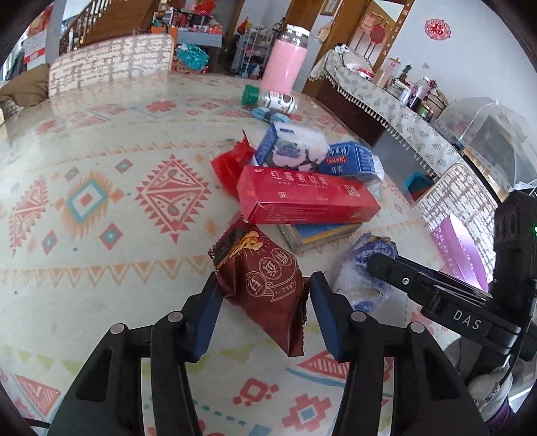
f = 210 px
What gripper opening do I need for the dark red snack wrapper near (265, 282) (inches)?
around 1.6 inches

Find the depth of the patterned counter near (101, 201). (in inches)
around 5.7 inches

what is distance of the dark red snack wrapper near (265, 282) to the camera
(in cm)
around 10.0 centimetres

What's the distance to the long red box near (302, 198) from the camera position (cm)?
around 15.1 centimetres

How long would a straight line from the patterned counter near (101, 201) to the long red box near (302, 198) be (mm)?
around 181 millimetres

